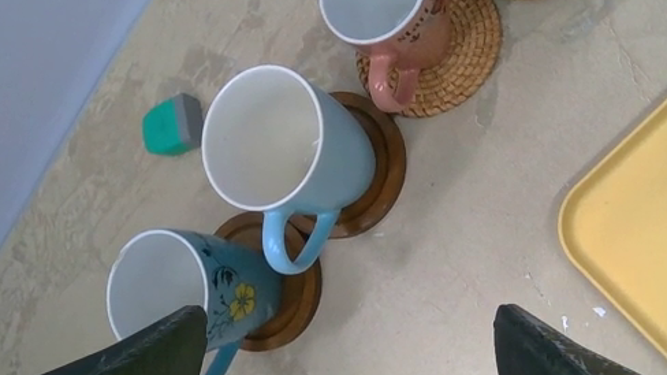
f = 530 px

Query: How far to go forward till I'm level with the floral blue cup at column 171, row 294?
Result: roughly 13.5 cm
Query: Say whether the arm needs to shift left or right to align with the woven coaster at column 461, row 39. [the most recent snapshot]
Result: right
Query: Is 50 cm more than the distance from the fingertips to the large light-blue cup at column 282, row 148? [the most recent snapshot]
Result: yep
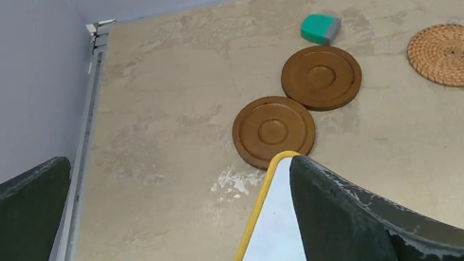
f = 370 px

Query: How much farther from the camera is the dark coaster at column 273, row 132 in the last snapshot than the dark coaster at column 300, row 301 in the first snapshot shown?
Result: 9.8 cm
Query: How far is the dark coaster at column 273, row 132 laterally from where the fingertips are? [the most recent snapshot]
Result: right by 11.0 cm
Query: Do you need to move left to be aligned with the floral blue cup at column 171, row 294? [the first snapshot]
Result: yep
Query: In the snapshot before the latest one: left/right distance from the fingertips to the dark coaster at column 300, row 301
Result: left by 5.0 cm
